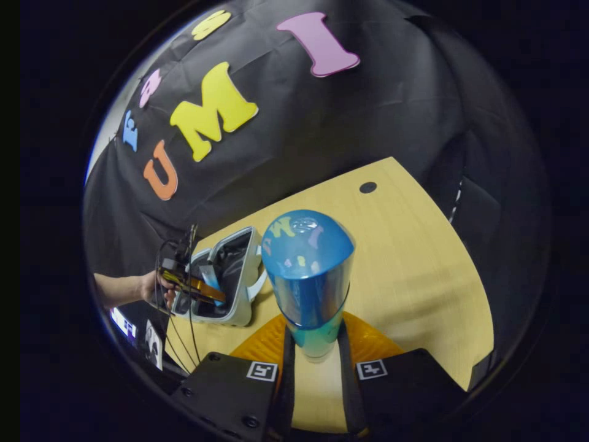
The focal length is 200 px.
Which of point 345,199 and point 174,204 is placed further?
point 174,204

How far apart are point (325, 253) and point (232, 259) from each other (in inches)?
24.21

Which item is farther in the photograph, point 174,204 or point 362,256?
point 174,204

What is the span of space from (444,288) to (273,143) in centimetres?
64.4

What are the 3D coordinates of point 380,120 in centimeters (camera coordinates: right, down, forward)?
(25.7, -36.4, 49.2)

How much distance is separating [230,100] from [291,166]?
353 millimetres

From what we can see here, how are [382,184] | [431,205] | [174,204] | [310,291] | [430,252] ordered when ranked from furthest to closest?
[174,204]
[382,184]
[431,205]
[430,252]
[310,291]

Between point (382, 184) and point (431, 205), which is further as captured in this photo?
point (382, 184)

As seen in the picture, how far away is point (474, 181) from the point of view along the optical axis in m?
0.534

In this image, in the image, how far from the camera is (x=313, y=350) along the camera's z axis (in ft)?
0.362

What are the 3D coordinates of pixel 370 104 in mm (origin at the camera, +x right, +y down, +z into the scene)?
(217, -409, 460)

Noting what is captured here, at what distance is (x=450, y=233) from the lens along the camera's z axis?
29.5cm

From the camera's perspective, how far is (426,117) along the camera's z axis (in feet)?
1.458

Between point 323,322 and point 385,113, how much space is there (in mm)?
645

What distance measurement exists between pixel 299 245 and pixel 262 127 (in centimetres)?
62.4

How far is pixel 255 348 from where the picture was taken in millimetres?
90

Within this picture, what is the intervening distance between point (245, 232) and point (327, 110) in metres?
0.500

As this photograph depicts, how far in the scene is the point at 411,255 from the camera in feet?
1.040

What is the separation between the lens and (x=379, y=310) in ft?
0.919

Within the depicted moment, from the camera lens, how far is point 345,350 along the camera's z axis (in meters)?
0.085

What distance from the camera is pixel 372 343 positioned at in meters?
0.085

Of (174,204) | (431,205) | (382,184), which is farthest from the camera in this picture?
(174,204)

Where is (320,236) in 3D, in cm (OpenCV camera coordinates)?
(0.9, 0.6, 6.7)
